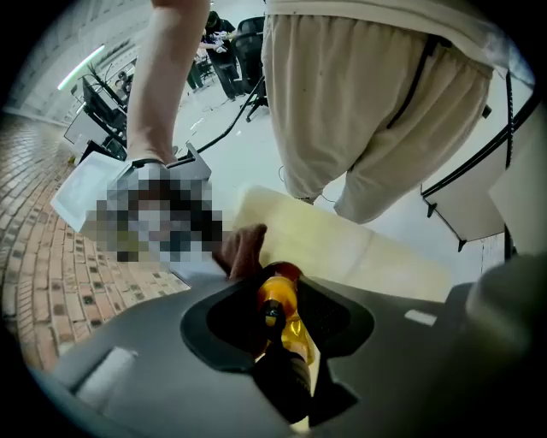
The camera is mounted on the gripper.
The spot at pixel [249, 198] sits 272 mm from the camera.
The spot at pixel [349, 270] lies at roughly 199 mm from the camera.
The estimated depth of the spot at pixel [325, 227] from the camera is 228 mm.
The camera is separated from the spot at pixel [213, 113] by 1725 mm.
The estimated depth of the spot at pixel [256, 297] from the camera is 86 mm.
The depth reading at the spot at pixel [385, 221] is 745 mm.
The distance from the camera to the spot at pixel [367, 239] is 205 mm.
